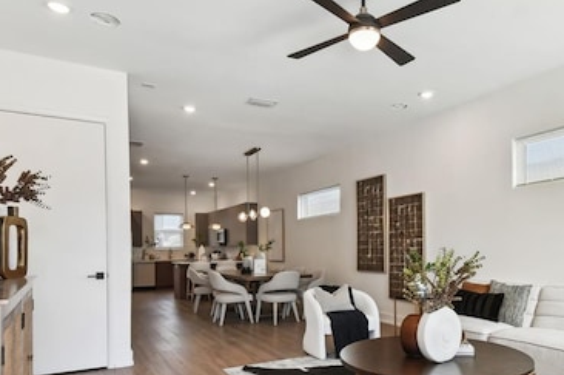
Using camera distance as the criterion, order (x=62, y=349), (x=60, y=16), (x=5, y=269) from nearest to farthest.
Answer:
(x=5, y=269), (x=60, y=16), (x=62, y=349)

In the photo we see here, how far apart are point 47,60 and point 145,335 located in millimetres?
3594

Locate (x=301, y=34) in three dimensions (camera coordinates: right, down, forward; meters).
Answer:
(0.19, -1.24, 3.85)

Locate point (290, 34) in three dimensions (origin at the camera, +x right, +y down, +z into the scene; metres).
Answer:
(0.10, -1.24, 3.86)

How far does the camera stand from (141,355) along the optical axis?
514 cm

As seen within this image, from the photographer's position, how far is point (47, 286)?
4.43 metres

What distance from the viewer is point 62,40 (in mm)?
4202

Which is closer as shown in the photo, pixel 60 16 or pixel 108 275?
pixel 60 16

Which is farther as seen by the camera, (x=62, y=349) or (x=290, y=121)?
(x=290, y=121)

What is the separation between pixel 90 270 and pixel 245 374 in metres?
1.80

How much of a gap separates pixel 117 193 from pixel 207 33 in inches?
73.4

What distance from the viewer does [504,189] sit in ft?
15.7

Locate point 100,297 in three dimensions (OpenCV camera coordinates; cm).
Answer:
(-172, 108, 462)

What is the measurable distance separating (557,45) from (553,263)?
2.05 meters

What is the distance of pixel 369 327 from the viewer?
180 inches

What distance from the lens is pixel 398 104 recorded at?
555 centimetres

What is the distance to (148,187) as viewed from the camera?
1366cm

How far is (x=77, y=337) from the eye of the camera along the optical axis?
451 centimetres

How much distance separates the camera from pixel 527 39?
376 cm

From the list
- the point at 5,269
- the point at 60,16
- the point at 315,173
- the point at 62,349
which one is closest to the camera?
the point at 5,269

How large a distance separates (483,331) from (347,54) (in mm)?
2848

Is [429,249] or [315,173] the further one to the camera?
[315,173]

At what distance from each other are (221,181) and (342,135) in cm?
572
